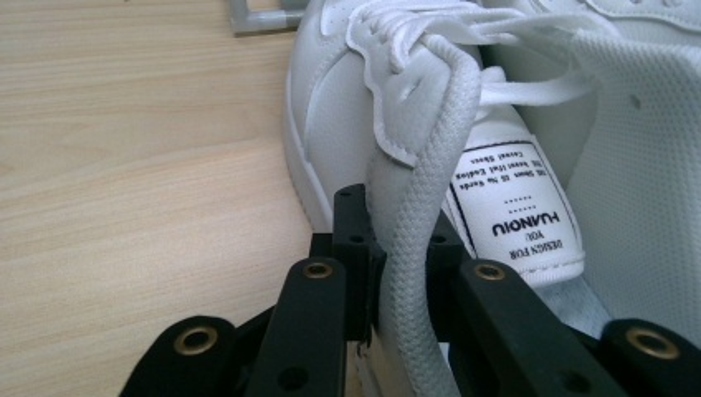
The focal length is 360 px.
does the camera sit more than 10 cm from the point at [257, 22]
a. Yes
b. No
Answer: a.
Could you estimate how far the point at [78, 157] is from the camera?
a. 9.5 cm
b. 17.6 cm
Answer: b.
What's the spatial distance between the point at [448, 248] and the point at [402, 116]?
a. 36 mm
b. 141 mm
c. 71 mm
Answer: a.
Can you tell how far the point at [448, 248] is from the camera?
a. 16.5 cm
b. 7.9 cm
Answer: b.
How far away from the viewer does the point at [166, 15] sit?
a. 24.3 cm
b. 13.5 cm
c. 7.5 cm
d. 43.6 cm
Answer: a.
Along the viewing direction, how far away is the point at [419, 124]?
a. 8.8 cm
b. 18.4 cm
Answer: a.
